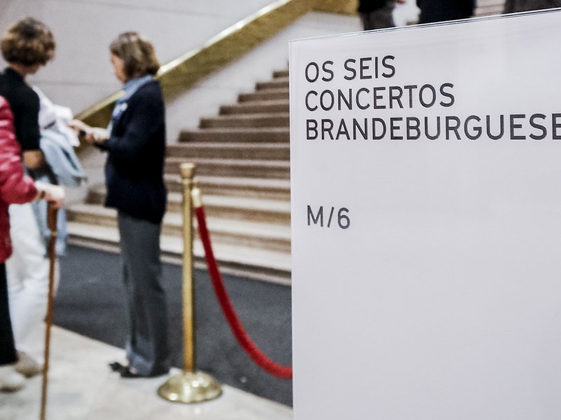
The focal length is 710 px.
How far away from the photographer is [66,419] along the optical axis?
10.1ft

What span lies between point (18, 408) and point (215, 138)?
5.84 meters

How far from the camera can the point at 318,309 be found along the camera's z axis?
1087 mm

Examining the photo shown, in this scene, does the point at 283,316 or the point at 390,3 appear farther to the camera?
the point at 390,3

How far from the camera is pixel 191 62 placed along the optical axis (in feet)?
30.7

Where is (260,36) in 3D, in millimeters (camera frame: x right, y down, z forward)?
(-266, -2473, 10150)

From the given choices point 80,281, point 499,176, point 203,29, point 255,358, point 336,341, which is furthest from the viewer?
point 203,29

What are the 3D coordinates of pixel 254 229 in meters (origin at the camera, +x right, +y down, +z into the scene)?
(-0.21, 0.16, 5.97)

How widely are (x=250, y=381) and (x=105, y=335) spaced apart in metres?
1.25

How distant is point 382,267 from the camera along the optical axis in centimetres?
100

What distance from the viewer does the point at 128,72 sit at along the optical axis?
3381 mm

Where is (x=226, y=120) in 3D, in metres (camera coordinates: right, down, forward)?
(-0.67, -1.14, 9.03)

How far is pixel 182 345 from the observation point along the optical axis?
3.97 metres

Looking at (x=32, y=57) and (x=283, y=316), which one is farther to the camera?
(x=32, y=57)

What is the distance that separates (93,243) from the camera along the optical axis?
24.1 ft

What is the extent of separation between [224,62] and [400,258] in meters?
9.05

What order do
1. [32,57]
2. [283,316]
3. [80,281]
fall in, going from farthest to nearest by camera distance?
[80,281]
[32,57]
[283,316]

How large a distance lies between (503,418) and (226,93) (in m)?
9.06

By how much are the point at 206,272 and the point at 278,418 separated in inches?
96.7

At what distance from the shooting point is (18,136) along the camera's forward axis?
3170 mm

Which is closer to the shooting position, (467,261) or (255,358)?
(467,261)

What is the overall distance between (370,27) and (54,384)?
5239mm

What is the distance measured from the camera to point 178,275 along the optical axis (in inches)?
208
